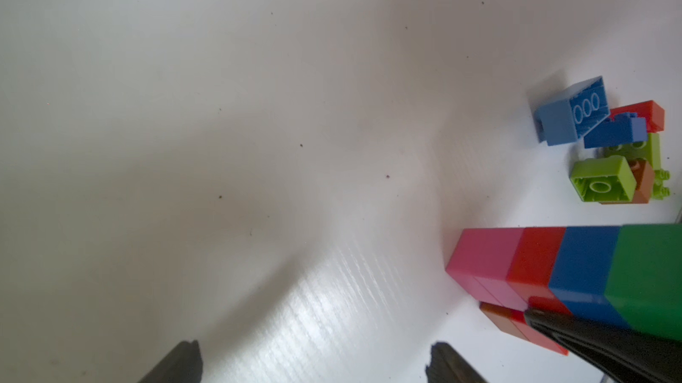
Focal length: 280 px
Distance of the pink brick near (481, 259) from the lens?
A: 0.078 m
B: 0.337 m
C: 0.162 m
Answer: C
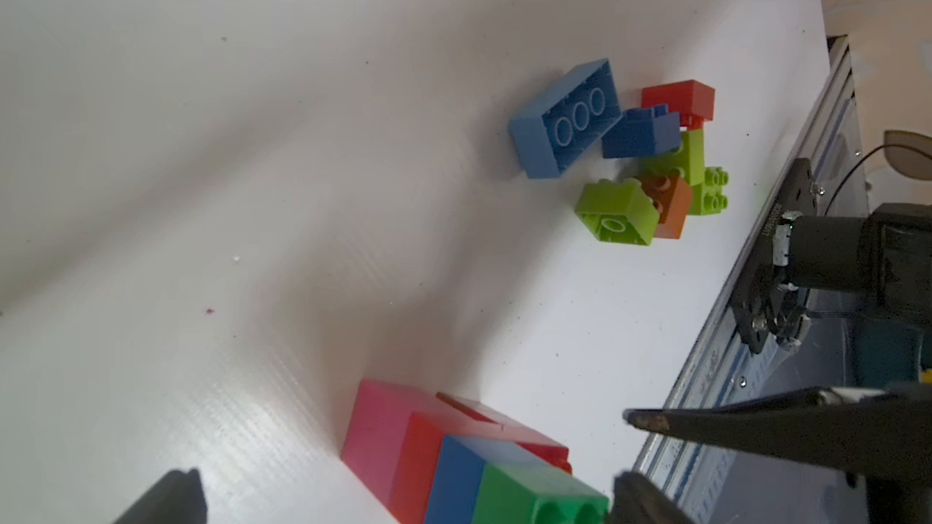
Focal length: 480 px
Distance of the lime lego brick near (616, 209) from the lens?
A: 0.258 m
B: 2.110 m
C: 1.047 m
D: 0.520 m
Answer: A
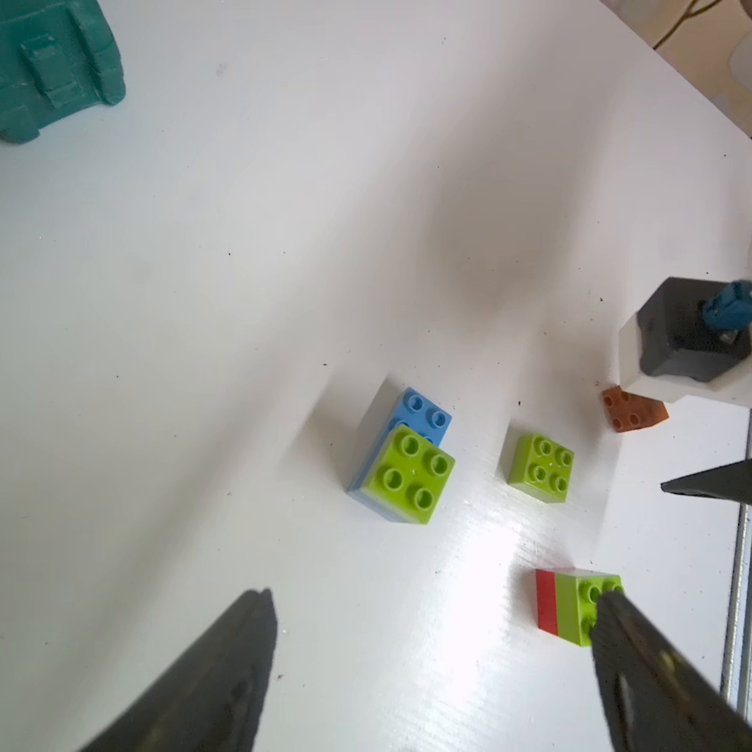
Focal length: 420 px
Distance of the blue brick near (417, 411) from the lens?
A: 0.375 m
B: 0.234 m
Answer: B
